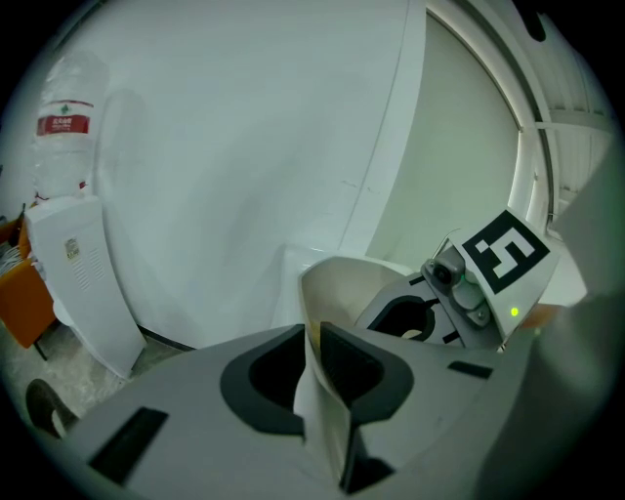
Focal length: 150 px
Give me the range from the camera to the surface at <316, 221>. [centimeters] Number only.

40

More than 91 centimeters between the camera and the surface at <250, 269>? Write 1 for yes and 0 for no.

0

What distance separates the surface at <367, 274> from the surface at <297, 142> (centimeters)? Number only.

36

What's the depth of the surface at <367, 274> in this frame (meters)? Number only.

0.31

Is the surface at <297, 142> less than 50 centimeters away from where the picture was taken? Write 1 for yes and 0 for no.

1

